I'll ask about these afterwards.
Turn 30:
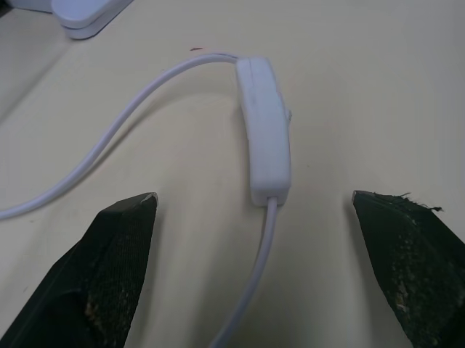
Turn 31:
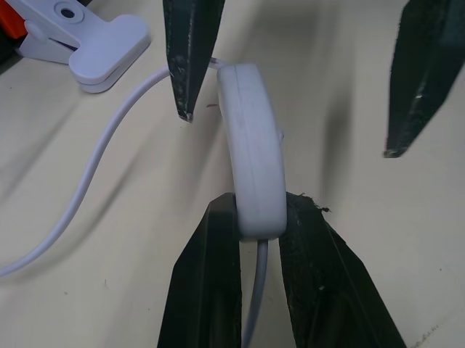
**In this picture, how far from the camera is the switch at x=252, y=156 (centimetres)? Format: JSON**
{"answer_cm": 7.6}

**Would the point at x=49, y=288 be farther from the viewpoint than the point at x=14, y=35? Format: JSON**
{"answer": false}

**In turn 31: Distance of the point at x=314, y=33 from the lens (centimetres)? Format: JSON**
{"answer_cm": 21.1}

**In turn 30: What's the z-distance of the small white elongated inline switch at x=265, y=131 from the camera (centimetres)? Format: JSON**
{"answer_cm": 10.2}

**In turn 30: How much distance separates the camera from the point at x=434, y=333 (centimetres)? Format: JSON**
{"answer_cm": 6.3}

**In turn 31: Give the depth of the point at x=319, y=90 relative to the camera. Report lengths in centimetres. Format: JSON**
{"answer_cm": 18.1}

